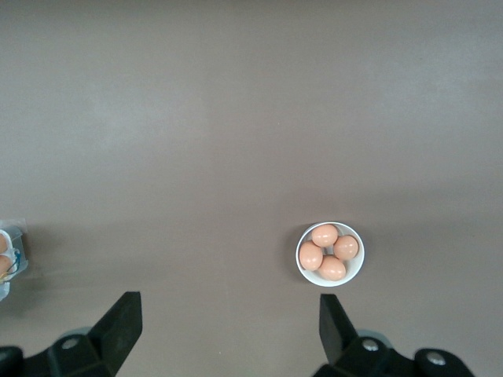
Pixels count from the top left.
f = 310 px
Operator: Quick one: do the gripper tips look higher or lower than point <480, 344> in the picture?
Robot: higher
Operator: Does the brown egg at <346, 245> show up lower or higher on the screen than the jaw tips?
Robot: higher
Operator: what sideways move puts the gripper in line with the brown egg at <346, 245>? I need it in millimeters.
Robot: right 177 mm
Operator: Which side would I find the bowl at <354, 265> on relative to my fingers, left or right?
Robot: right
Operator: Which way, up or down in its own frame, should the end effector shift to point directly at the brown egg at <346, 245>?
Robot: down
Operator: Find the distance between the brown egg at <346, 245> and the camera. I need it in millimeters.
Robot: about 528 mm
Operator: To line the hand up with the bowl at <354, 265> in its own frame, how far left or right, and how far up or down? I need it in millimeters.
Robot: right 194 mm, down 118 mm
